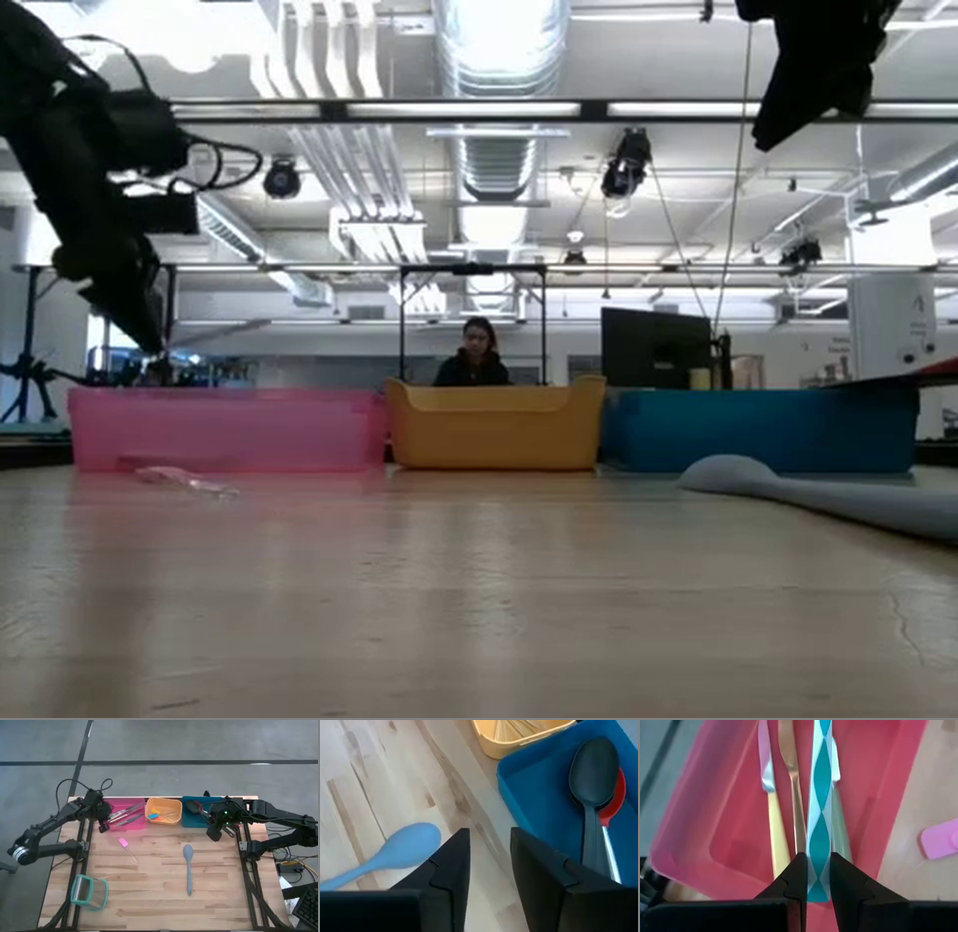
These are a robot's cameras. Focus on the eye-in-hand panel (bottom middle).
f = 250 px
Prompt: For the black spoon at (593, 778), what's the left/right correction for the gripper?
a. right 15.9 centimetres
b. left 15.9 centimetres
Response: a

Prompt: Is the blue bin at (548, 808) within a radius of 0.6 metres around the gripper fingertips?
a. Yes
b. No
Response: a

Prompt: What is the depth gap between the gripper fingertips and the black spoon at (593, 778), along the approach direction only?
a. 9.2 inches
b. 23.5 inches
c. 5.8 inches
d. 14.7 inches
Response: a

